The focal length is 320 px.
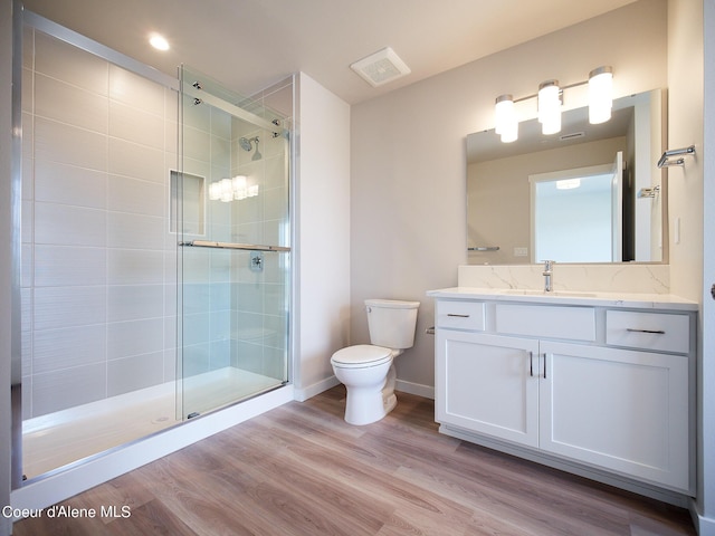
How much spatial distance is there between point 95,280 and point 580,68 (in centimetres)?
336

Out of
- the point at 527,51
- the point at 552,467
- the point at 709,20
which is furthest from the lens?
the point at 527,51

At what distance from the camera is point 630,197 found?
5.89 feet

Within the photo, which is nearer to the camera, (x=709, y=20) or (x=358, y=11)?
(x=709, y=20)

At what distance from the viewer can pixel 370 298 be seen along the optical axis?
9.10 ft

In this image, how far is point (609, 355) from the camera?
4.58ft

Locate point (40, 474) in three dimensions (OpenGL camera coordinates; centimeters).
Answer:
(-139, -90, -141)

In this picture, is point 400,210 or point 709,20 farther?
point 400,210

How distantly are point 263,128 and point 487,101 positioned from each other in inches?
63.4

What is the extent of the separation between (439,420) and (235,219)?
1804 millimetres

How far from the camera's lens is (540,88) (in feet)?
6.43

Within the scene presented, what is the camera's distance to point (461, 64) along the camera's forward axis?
231 cm

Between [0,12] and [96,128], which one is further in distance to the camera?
[96,128]

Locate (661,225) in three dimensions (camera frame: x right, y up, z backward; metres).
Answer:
(1.60, 0.23, -1.69)

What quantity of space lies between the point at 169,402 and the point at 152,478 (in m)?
0.95

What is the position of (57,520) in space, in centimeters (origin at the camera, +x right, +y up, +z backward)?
(-118, -100, -127)

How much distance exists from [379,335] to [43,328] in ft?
7.01

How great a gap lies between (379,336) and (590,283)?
1390 mm

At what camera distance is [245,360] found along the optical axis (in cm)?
237

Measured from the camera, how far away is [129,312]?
7.67ft

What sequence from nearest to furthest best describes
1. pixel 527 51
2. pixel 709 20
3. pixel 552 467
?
1. pixel 709 20
2. pixel 552 467
3. pixel 527 51

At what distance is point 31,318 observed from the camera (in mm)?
1904

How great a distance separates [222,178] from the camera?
84.5 inches
